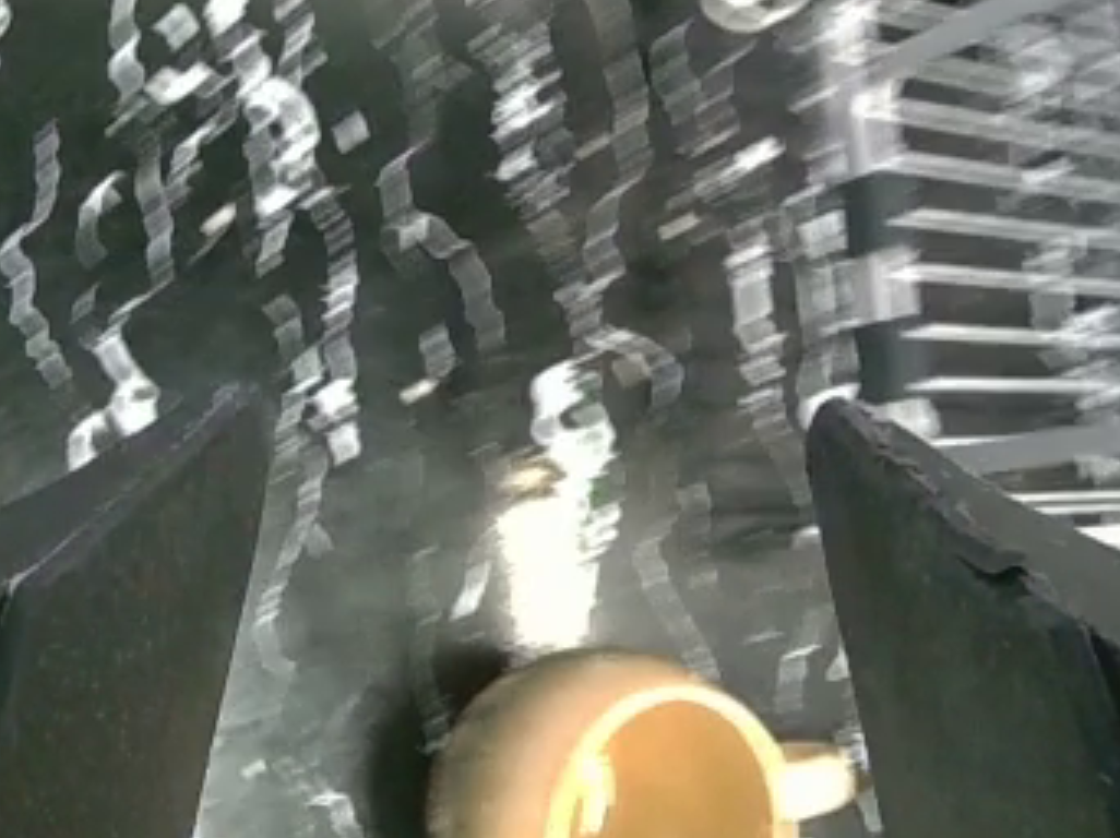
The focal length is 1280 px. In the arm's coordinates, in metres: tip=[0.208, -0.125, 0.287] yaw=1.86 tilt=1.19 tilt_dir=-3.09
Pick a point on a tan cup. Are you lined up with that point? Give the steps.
Tan cup: pixel (620, 813)
Spot straight below the gripper: (82, 528)
Offset right in the image ~ 0.173 m
Offset up in the image ~ -0.088 m
Image right, in the arm's axes = (cos(yaw), sin(yaw)) = (cos(1.86), sin(1.86)) = (-0.285, 0.958)
Image up, in the arm's axes = (-sin(yaw), cos(yaw)) = (-0.958, -0.285)
Move = offset right * image right + offset up * image up = 0.173 * (-0.285, 0.958) + (-0.088) * (-0.958, -0.285) = (0.035, 0.191) m
New position = tip + move = (0.208, -0.125) + (0.035, 0.191) = (0.243, 0.066) m
Length of the move = sqrt(0.035**2 + 0.191**2) = 0.194 m
Lined up (within 0.02 m)? 0.194 >= 0.02, so no
